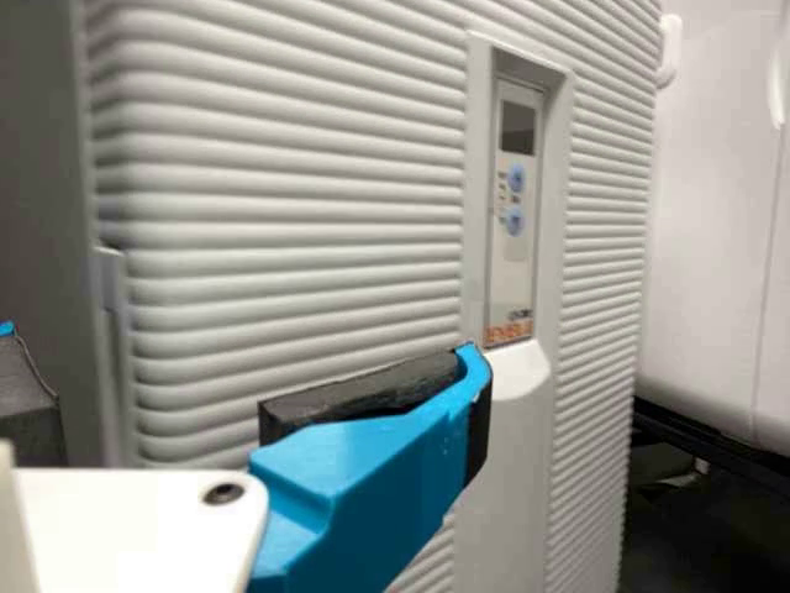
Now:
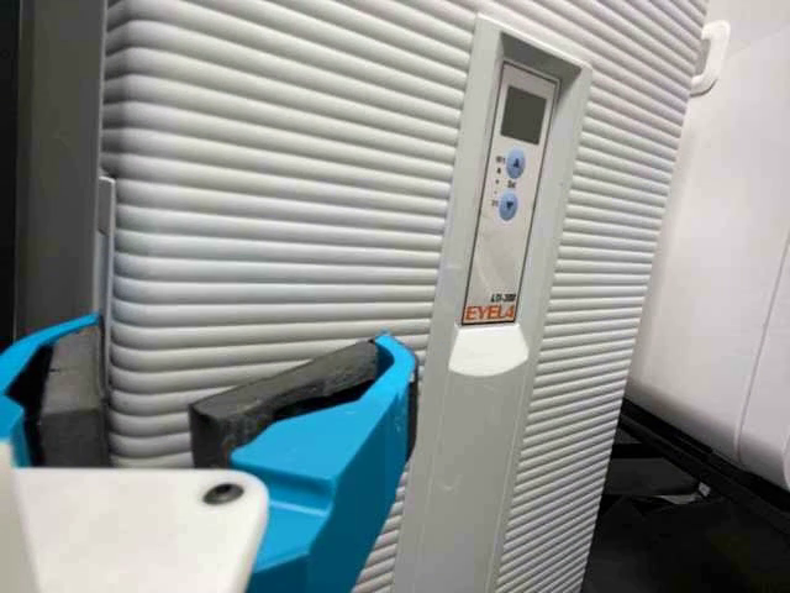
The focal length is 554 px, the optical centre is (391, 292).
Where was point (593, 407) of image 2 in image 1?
[609, 409]
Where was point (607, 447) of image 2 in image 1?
[625, 447]
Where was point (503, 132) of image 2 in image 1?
[502, 148]
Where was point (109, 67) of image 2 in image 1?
[97, 127]
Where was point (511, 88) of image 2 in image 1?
[504, 102]
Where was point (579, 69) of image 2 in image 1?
[564, 76]
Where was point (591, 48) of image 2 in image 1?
[571, 54]
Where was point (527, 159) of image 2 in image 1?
[527, 172]
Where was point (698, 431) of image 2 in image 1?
[709, 417]
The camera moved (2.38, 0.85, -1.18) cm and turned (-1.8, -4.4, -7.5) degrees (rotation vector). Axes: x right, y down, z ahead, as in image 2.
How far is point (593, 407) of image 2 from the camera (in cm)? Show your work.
Match in image 1: (609, 409)
Lens distortion: small
Without the rotation = (609, 409) rotated by (1.8, 4.4, 7.5) degrees = (641, 425)
Shift in x = 641 − 593 = 48 px
Pixels from centre = 641 − 391 = 250 px
Depth = (focal length × move right − pixels from centre × move ahead) / shift = (554 × 2.38 − 250 × (-1.18)) / 48 = (1318.52 − (-295)) / 48 = 1613.52 / 48 = 33.6 cm
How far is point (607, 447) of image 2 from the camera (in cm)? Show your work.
Match in image 1: (625, 447)
Lens distortion: small
Without the rotation = (625, 447) rotated by (1.8, 4.4, 7.5) degrees = (652, 466)
Shift in x = 652 − 607 = 45 px
Pixels from centre = 652 − 391 = 261 px
Depth = (focal length × move right − pixels from centre × move ahead) / shift = (554 × 2.38 − 261 × (-1.18)) / 45 = (1318.52 − (-307.98)) / 45 = 1626.5 / 45 = 36.1 cm
